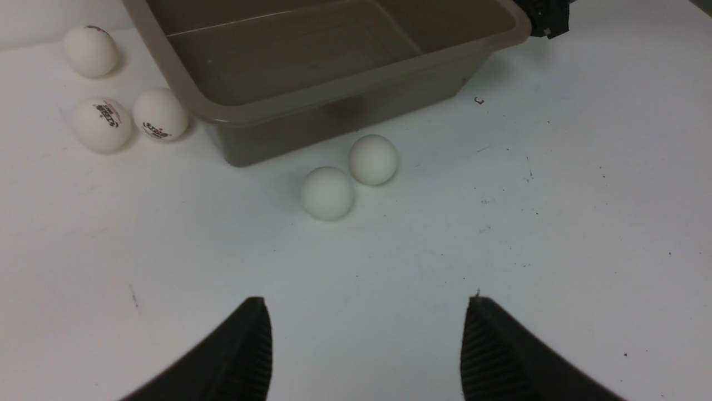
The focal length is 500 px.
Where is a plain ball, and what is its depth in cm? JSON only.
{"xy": [327, 188], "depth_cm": 36.5}
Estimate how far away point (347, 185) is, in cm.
37.7
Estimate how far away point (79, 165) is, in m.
0.375
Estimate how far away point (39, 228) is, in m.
0.339
